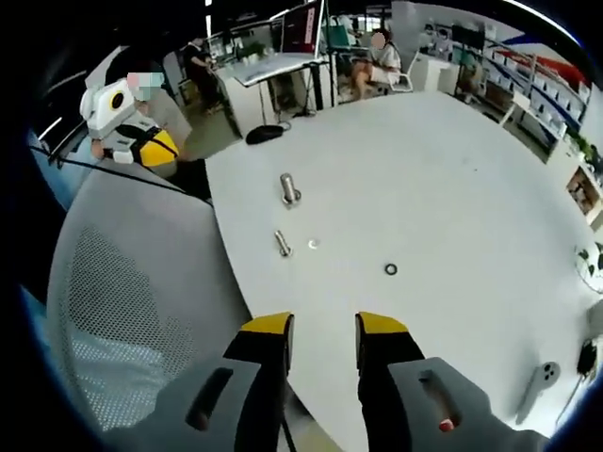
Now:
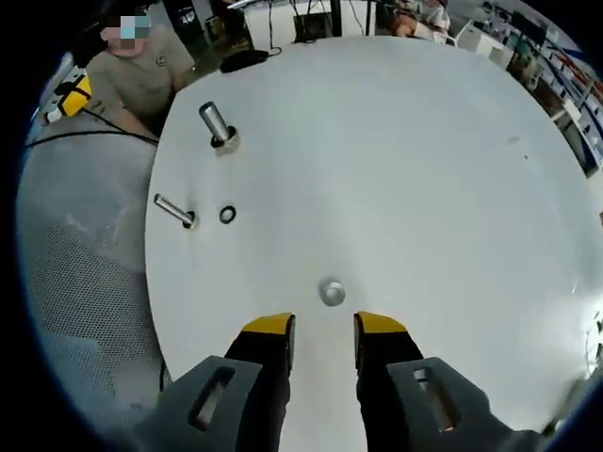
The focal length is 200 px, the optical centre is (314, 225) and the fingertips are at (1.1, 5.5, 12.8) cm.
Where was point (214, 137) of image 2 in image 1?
[286, 196]
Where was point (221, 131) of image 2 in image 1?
[292, 192]
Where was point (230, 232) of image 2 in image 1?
[319, 254]
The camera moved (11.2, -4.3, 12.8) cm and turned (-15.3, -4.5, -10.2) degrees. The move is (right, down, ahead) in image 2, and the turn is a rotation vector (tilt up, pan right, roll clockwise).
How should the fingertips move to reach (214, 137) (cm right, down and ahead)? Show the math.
In image 1: (286, 196)
Lens distortion: too large to triangulate
Depth by eye ≈ 20.2 cm
Right of the camera ≈ -12.2 cm
Down from the camera ≈ -10.8 cm
Offset = (right, down, depth) − fingertips = (-12.2, -10.8, 20.2) − (1.1, 5.5, 12.8) = (-13.3, -16.3, 7.4) cm
Would the fingertips close on that exact spot? no
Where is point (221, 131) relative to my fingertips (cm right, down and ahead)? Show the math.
In image 1: (292, 192)
Lens distortion: too large to triangulate
Depth by eye ≈ 18.9 cm
Right of the camera ≈ -10.5 cm
Down from the camera ≈ -10.7 cm
Offset = (right, down, depth) − fingertips = (-10.5, -10.7, 18.9) − (1.1, 5.5, 12.8) = (-11.6, -16.2, 6.1) cm
Would the fingertips close on that exact spot? no
